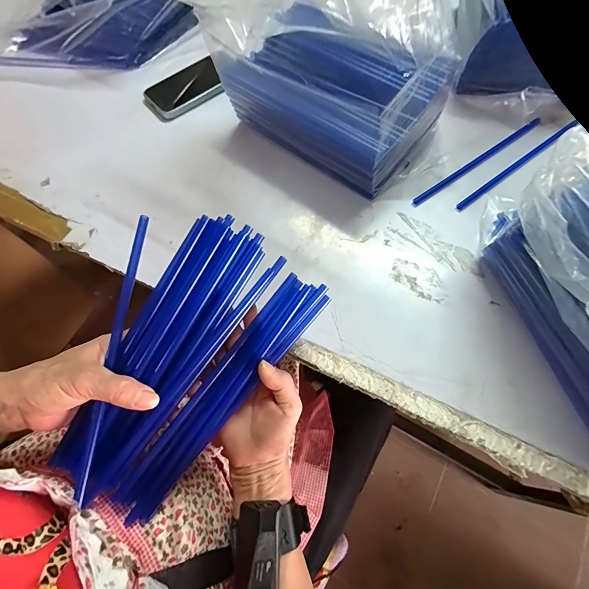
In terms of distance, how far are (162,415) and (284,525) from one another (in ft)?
0.468

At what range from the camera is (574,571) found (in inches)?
34.40

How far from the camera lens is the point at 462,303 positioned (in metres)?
0.373

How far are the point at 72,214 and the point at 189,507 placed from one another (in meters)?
0.396

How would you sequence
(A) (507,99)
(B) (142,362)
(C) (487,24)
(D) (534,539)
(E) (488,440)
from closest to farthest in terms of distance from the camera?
1. (B) (142,362)
2. (E) (488,440)
3. (C) (487,24)
4. (A) (507,99)
5. (D) (534,539)

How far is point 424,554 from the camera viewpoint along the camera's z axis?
900mm

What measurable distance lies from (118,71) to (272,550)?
71.3 cm

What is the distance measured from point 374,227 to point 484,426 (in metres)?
0.252

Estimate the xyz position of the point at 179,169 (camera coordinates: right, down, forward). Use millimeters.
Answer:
(-165, -178, 463)

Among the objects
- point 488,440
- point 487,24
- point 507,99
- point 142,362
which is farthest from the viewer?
point 507,99

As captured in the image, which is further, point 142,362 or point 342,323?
point 342,323

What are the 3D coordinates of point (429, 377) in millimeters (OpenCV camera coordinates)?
(143, 87, 342)

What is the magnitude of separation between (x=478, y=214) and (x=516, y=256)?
0.095 metres

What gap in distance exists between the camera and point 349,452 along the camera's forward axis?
468 mm

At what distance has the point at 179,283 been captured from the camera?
28.8 centimetres

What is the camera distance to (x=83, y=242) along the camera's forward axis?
1.392 feet

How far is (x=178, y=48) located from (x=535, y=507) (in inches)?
53.94

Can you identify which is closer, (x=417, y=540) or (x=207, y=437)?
(x=207, y=437)

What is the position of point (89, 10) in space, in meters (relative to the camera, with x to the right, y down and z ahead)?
(-0.318, -0.441, 0.503)

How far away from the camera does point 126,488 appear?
27.0 centimetres

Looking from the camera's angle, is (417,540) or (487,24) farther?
(417,540)

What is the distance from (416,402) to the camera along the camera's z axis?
33.2 cm

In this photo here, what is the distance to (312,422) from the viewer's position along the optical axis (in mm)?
494
